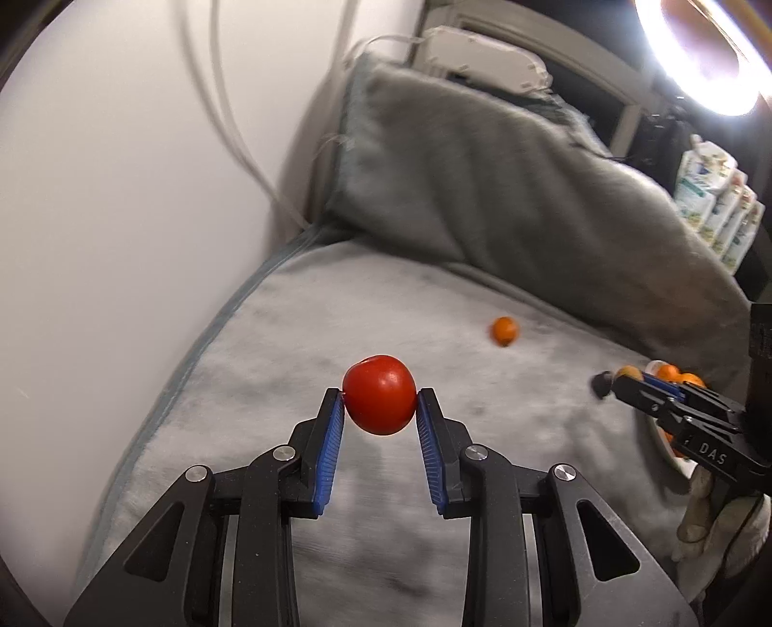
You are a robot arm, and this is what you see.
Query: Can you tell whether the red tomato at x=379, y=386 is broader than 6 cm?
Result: no
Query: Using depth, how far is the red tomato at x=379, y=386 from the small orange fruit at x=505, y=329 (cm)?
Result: 18.6 cm
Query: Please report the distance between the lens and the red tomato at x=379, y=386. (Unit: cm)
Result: 10.8 cm
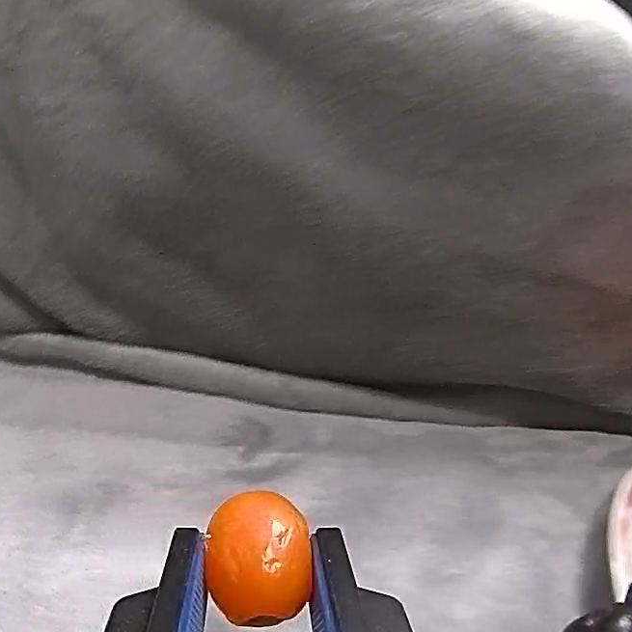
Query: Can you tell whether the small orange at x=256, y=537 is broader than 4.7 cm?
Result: no
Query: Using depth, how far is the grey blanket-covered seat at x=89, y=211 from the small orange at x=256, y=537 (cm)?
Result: 14.6 cm
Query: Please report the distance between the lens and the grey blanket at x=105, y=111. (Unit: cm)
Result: 17.7 cm
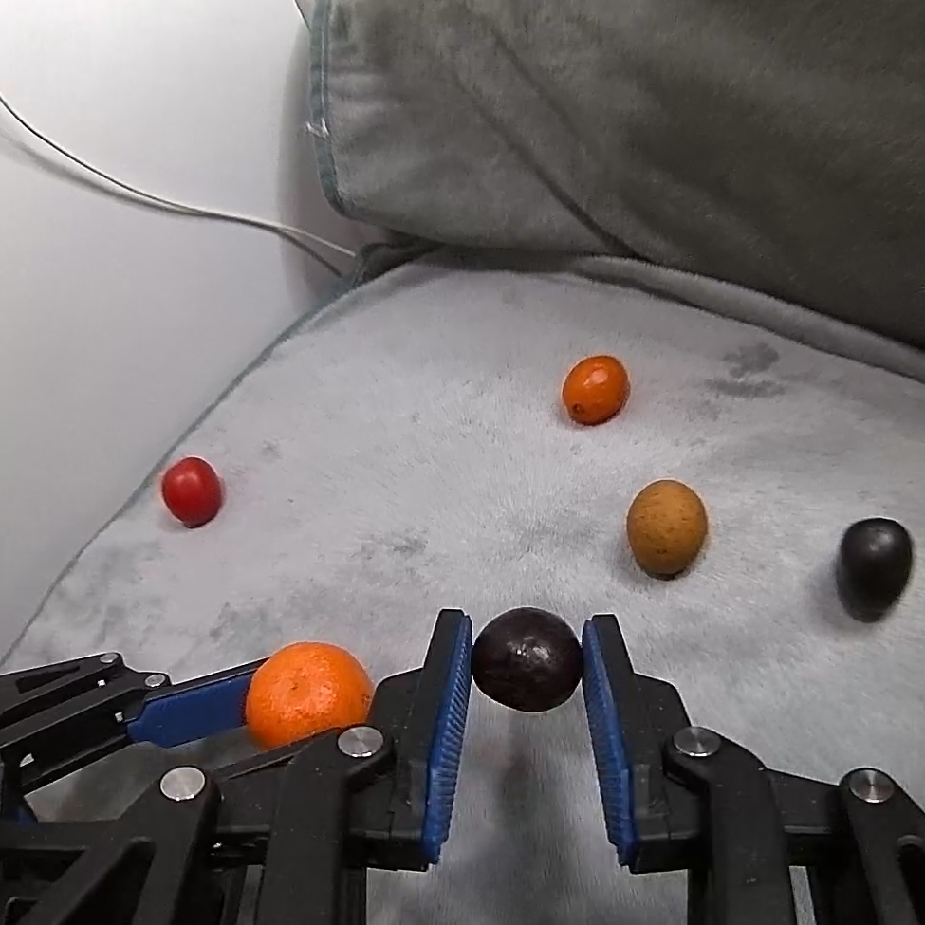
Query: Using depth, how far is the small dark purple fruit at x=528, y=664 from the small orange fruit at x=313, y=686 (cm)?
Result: 6.1 cm
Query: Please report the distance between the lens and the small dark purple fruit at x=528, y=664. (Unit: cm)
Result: 11.9 cm
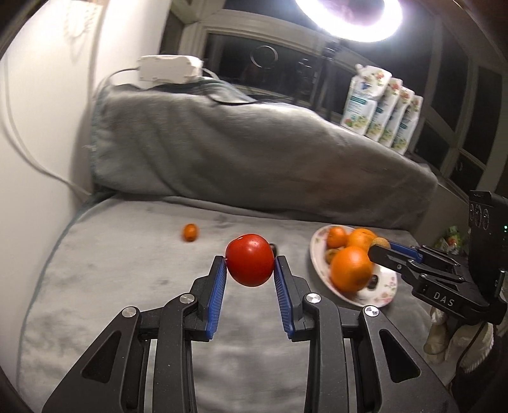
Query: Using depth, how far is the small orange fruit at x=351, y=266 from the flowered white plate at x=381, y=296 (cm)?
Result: 10.1 cm
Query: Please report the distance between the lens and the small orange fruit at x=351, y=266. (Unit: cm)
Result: 22.5 cm
